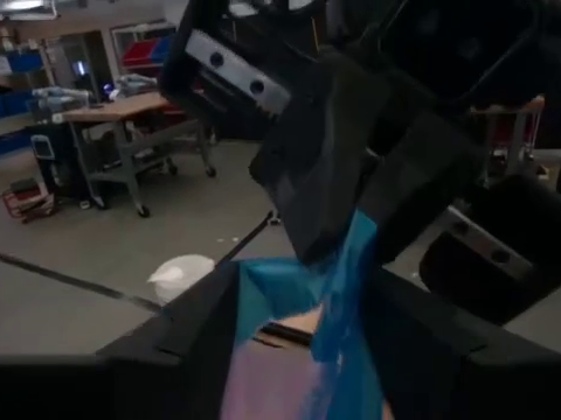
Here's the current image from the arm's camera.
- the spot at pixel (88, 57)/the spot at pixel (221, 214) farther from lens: The spot at pixel (88, 57).
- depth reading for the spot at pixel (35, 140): 3.7 metres.
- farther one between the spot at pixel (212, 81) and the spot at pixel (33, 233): The spot at pixel (33, 233).
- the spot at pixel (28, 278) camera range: 2.8 metres.
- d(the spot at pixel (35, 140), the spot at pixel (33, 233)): 1.0 metres.
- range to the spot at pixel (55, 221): 3.7 metres.
